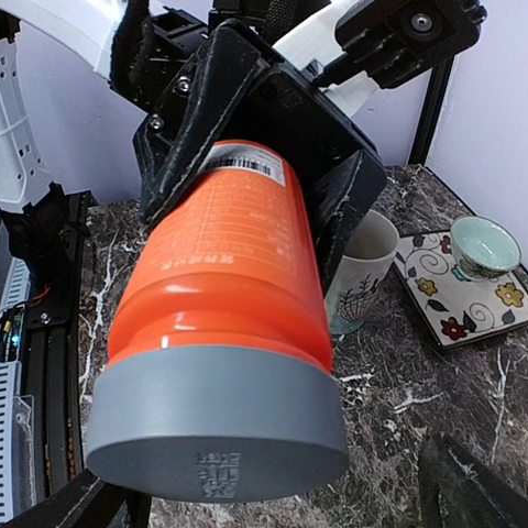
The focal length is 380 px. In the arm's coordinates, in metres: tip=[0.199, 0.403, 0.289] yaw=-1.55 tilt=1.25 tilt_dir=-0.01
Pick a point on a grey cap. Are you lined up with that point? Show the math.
Grey cap: pixel (193, 424)
Where the gripper would land, going straight down: (286, 456)
Gap right in the picture ≈ -0.017 m
Gap up in the picture ≈ -0.012 m (as if seen from straight overhead; perspective puts the point's pixel above the landing spot)
Picture right, in the arm's axes = (cos(yaw), sin(yaw)) = (cos(-1.55), sin(-1.55)) = (0.021, -1.000)
Picture up, in the arm's axes = (-sin(yaw), cos(yaw)) = (1.000, 0.021)
Move = gap right × picture right + gap up × picture up = -0.017 × (0.021, -1.000) + (-0.012) × (1.000, 0.021) = (-0.012, 0.017) m
Target = tip + move = (0.199, 0.403) + (-0.012, 0.017) = (0.187, 0.420) m
Distance to move = √((-0.012)² + 0.017²) = 0.021 m
Lined up (within 0.02 m)? 0.021 ≥ 0.02, so no
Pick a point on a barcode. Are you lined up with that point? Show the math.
Barcode: pixel (220, 162)
Where the gripper would land, going straight down: (286, 456)
Gap right in the picture ≈ -0.025 m
Gap up in the picture ≈ 0.072 m
Picture right, in the arm's axes = (cos(yaw), sin(yaw)) = (cos(-1.55), sin(-1.55)) = (0.021, -1.000)
Picture up, in the arm's axes = (-sin(yaw), cos(yaw)) = (1.000, 0.021)
Move = gap right × picture right + gap up × picture up = -0.025 × (0.021, -1.000) + 0.072 × (1.000, 0.021) = (0.071, 0.027) m
Target = tip + move = (0.199, 0.403) + (0.071, 0.027) = (0.270, 0.430) m
Distance to move = √(0.071² + 0.027²) = 0.076 m
Lined up (within 0.02 m)? 0.076 ≥ 0.02, so no
